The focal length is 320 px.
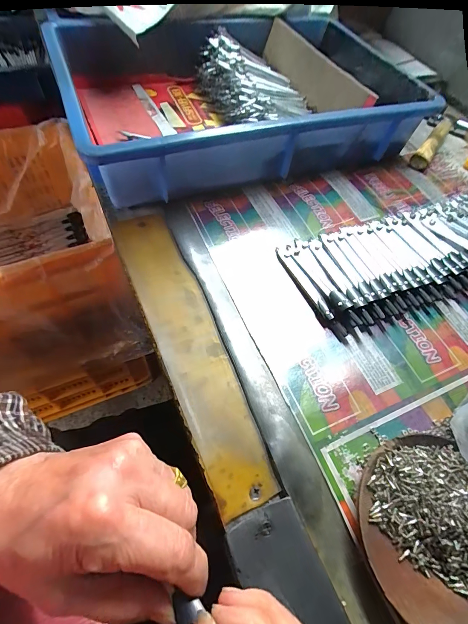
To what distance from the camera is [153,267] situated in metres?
0.306

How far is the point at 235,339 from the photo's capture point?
273mm

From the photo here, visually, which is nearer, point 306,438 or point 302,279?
point 306,438

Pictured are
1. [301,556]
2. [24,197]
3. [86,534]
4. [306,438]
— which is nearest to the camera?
[86,534]

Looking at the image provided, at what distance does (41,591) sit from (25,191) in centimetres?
77.0

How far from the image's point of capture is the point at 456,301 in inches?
12.61

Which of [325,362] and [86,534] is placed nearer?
[86,534]

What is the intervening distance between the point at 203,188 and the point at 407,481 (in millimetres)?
328

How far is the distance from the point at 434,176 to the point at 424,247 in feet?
0.535

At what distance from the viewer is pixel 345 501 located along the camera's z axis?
0.217 meters

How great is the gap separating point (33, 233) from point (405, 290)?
76.6 cm

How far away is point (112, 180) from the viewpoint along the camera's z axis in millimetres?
306

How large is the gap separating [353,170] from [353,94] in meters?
0.105

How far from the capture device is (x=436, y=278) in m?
0.310

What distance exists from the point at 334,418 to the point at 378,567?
0.092 m

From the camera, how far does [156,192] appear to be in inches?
13.23

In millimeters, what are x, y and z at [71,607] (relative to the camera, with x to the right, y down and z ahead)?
(-71, 130, 139)

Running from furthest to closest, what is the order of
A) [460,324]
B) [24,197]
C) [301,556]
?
[24,197], [460,324], [301,556]

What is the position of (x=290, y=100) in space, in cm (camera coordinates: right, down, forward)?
(7.6, -28.6, 42.8)

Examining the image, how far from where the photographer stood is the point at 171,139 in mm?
287

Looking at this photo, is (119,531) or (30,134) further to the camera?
(30,134)

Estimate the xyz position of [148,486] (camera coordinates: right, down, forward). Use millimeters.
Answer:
(-41, 85, 154)

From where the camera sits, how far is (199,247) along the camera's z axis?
320 millimetres
